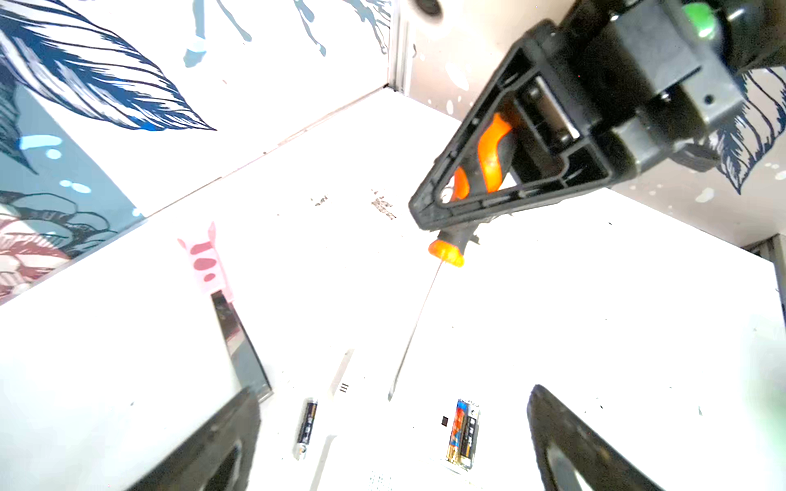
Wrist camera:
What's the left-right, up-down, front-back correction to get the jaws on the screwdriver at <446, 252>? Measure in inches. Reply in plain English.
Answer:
1.1 inches to the right, 0.9 inches up and 2.2 inches forward in the hand's frame.
